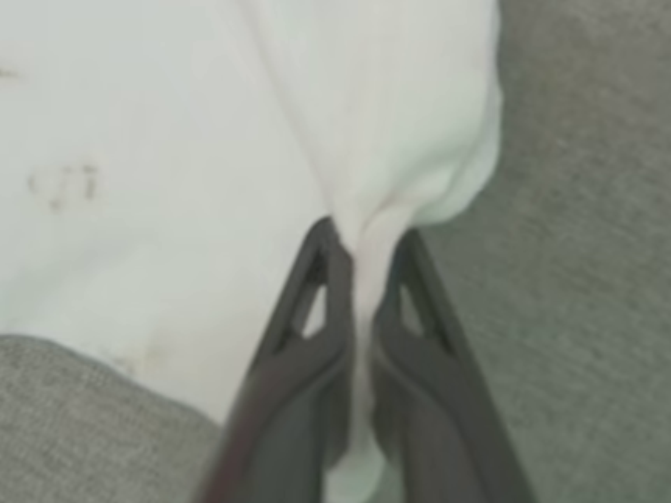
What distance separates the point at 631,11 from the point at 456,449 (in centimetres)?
8.9

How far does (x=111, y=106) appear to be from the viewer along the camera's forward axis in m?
0.133

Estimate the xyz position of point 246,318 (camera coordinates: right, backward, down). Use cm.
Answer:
(-1.5, -13.5, 1.1)

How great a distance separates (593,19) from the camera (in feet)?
0.411

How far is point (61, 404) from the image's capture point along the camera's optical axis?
0.453 feet

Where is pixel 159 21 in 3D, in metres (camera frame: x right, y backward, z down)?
(-0.031, -0.132, -0.041)

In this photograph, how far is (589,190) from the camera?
0.128 m

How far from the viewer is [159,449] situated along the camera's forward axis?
137mm

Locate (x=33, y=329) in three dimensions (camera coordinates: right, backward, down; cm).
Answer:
(-5.4, -13.8, 1.4)

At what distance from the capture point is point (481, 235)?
129 mm

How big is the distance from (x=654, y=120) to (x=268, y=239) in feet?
0.227

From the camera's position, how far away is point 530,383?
0.132 metres

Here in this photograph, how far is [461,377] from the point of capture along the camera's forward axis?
80mm

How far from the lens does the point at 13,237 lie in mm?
138

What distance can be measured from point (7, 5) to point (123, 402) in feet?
0.241
